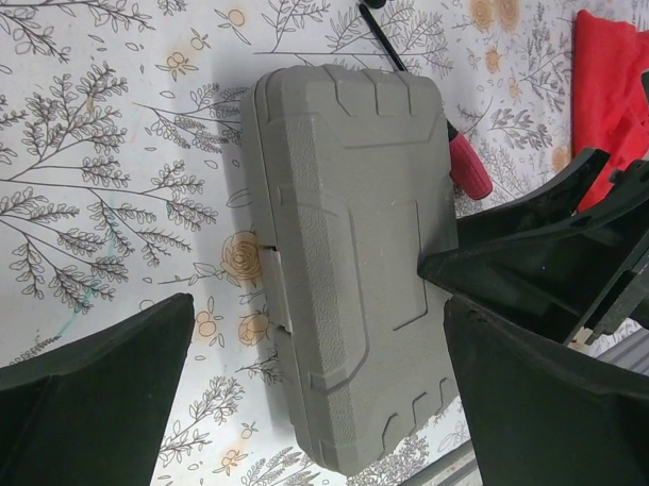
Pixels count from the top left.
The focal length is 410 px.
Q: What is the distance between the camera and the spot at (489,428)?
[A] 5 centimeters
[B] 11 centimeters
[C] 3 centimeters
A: [B]
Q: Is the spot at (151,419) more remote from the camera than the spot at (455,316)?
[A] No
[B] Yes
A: [A]
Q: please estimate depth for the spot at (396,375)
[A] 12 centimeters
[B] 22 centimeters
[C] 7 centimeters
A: [B]
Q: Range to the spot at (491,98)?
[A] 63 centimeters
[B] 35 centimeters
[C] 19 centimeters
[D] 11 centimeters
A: [B]
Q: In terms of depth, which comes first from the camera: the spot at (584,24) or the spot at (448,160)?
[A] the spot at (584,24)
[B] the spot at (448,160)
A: [B]
